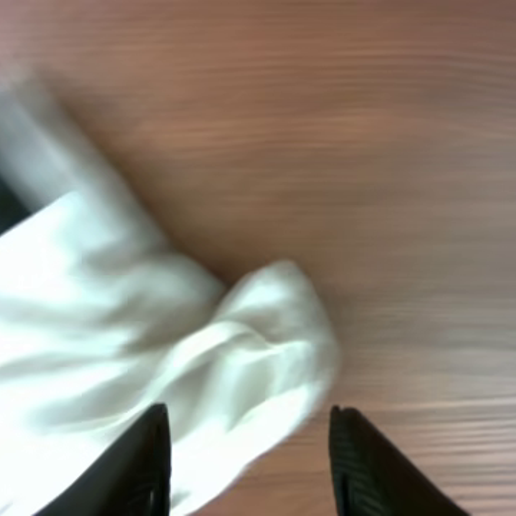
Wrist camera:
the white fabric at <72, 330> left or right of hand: left
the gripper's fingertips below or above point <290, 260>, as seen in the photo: below
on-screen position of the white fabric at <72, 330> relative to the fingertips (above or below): above
